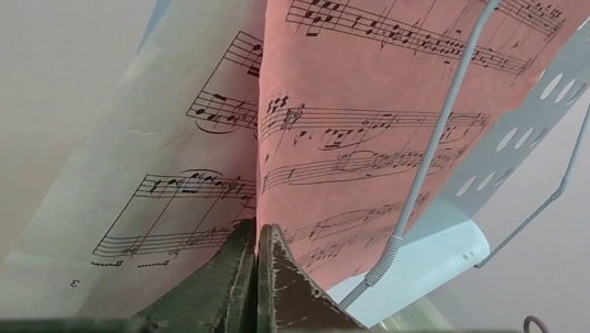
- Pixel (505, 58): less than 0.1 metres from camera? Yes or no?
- no
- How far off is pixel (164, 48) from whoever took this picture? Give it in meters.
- 0.101 metres
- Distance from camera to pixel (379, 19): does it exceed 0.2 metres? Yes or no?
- no
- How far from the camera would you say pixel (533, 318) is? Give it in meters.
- 0.816 metres
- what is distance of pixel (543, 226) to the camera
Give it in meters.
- 0.815 metres
